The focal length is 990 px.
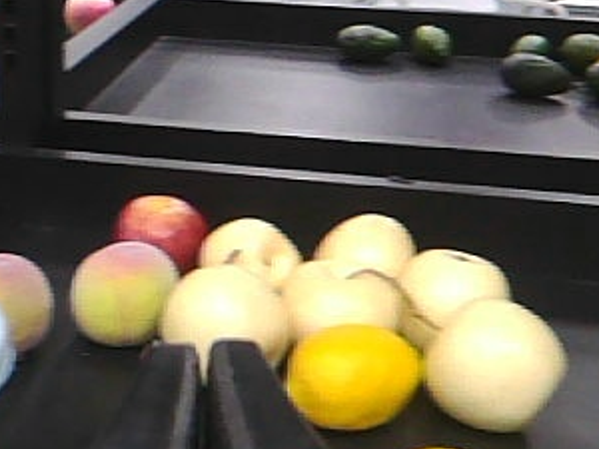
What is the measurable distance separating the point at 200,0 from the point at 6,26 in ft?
2.621

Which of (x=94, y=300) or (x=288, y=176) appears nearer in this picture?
(x=94, y=300)

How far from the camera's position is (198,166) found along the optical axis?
2.883ft

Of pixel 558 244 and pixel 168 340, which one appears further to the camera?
pixel 558 244

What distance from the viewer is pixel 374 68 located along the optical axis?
1.509 m

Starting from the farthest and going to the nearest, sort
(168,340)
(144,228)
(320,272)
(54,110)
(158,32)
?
(158,32), (54,110), (144,228), (320,272), (168,340)

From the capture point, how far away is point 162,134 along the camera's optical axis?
3.165ft

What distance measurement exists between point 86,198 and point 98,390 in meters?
0.269

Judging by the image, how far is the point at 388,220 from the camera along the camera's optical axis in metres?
0.783

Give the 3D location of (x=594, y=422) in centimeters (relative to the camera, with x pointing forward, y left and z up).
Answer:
(67.1, -18.7, -12.6)

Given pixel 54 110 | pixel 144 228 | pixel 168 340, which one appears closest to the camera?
pixel 168 340

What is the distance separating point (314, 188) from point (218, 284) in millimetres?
232

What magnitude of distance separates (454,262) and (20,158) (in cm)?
40.3

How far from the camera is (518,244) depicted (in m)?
0.870

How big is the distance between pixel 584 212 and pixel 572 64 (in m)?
0.721

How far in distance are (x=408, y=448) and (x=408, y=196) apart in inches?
11.07

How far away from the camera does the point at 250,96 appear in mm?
1322

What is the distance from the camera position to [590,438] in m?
0.654

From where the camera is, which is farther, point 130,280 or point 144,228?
point 144,228

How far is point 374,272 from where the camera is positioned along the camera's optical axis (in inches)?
27.34

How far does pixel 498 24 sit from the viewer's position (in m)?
1.600

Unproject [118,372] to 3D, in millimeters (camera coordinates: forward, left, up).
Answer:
(686, 126, -103)

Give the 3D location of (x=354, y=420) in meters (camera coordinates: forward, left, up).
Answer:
(0.624, -0.033, -0.120)
